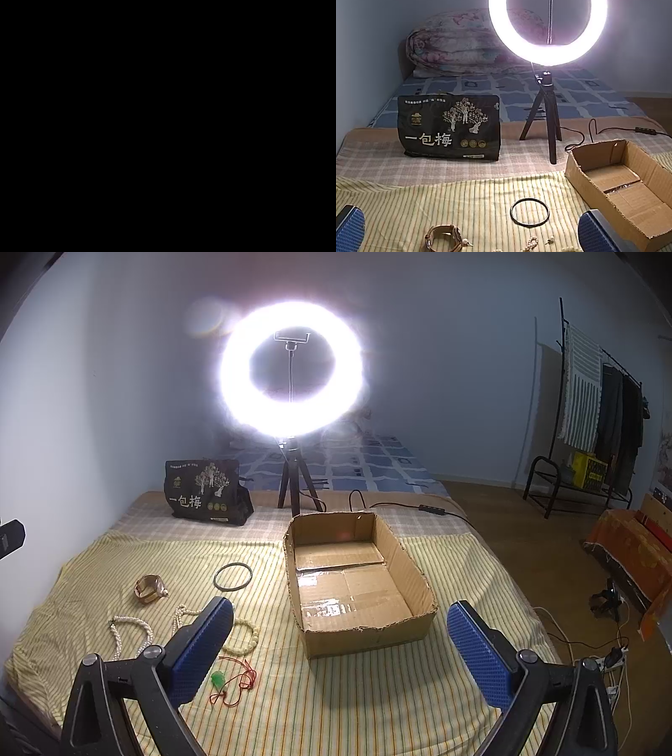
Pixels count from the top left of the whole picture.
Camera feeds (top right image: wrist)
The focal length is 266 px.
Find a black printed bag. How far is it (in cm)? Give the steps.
Position in the image: (449, 132)
Edges: (397, 126), (500, 128)
Size in pixels = sqrt((500 - 397)**2 + (128 - 126)**2) = 103 px
Physical size ~ 23.9 cm
Distance = focal length * physical size / size in pixels = 266 * 23.9 / 103 = 61.7 cm
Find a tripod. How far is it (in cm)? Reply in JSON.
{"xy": [548, 103], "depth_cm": 57.7}
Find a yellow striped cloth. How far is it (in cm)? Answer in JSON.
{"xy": [381, 207], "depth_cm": 46.4}
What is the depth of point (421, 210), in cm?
46.3
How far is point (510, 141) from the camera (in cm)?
67.9
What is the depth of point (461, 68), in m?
1.299
